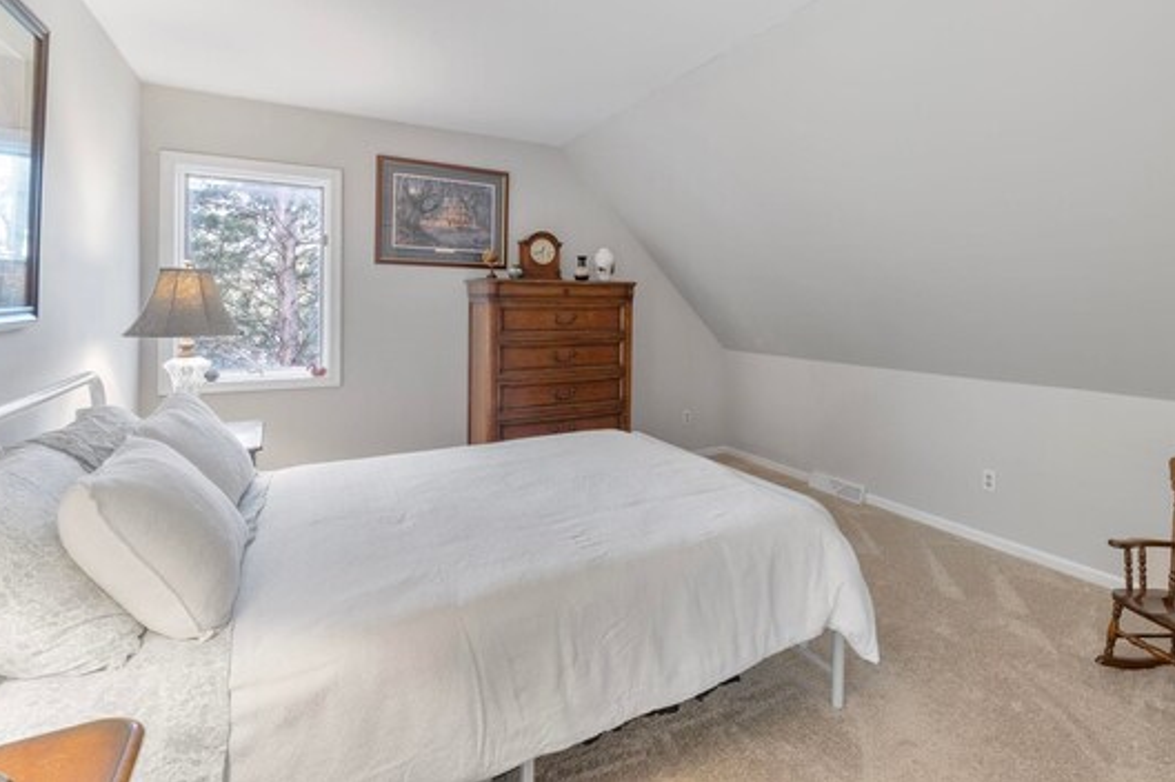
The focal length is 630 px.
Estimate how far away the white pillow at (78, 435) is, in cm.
170.9
